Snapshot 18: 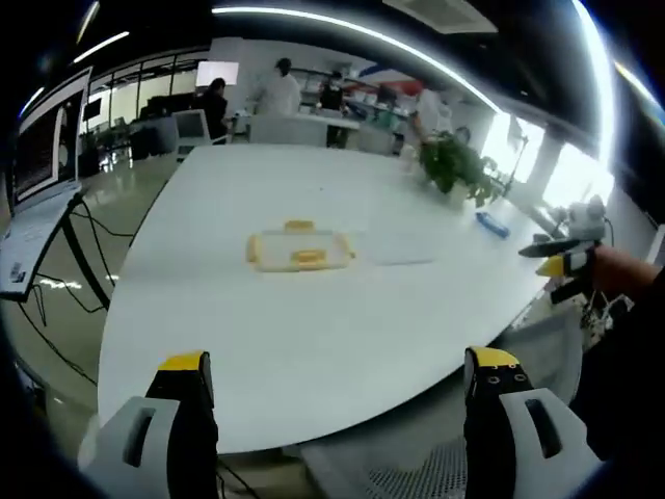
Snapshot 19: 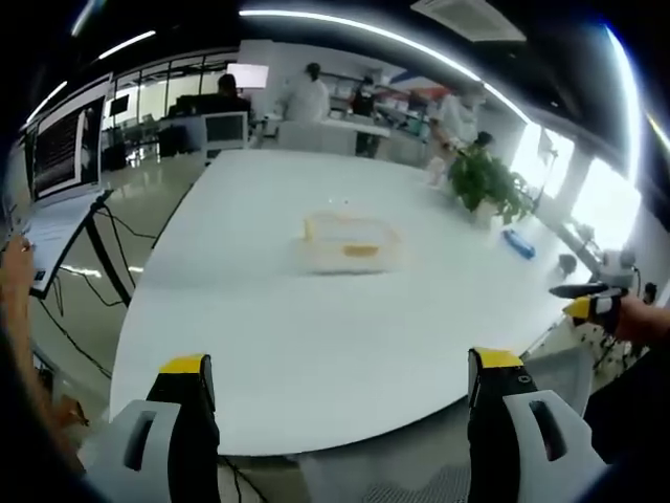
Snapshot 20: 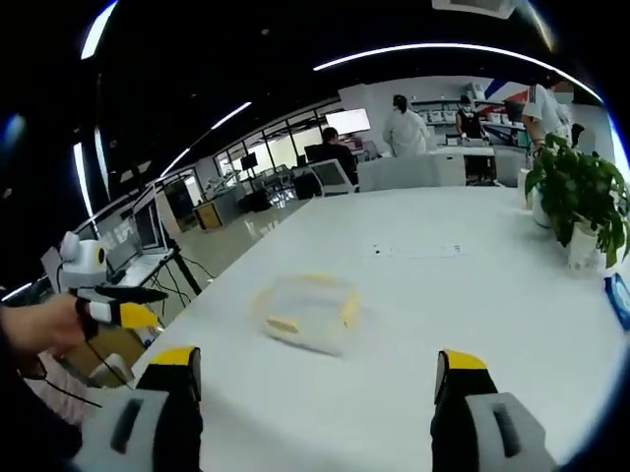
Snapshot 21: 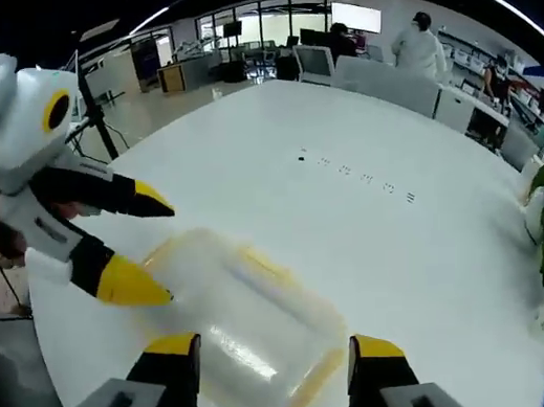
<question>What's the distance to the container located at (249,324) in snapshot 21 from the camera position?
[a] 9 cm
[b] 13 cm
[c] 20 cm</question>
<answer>c</answer>
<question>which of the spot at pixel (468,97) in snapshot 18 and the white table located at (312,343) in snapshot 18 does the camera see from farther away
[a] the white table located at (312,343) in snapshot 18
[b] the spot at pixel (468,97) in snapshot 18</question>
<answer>b</answer>
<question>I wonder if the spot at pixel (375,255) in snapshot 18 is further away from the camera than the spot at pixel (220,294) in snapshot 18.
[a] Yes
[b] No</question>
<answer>a</answer>
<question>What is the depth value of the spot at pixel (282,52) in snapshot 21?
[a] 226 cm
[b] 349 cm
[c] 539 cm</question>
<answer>b</answer>
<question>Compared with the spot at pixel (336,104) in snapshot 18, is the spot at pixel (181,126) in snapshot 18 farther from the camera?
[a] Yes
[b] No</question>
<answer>b</answer>
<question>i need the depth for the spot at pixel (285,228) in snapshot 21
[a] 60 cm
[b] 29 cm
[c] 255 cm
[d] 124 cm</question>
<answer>b</answer>
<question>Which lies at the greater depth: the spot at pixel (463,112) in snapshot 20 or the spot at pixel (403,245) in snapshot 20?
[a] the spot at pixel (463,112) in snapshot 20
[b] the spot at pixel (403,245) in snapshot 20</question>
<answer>a</answer>
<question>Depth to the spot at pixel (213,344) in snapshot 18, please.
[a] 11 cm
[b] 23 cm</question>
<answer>b</answer>
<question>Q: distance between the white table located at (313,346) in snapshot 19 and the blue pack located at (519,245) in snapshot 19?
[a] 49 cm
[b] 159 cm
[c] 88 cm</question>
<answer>c</answer>
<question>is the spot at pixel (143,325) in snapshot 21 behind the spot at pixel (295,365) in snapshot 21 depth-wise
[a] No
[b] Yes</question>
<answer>b</answer>
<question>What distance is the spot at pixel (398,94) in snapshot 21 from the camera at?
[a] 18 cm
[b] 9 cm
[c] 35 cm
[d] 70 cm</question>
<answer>d</answer>
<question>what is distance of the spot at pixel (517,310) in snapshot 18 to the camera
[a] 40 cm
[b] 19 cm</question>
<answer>a</answer>
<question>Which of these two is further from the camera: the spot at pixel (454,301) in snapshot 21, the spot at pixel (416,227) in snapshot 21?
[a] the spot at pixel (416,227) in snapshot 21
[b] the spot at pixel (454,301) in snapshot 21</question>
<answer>a</answer>
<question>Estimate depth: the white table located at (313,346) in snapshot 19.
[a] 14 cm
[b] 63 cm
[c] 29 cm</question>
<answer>c</answer>
